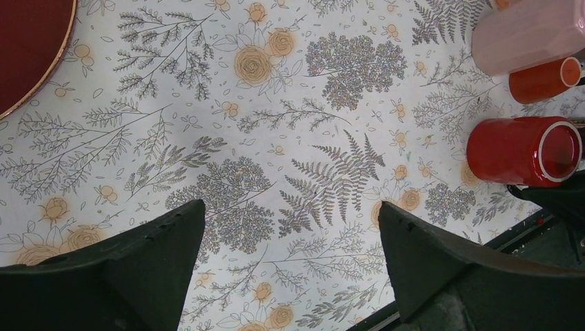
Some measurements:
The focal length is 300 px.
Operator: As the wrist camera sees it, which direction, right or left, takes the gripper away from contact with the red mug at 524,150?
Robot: Left.
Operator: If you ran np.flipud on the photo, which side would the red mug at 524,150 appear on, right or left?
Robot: Right.
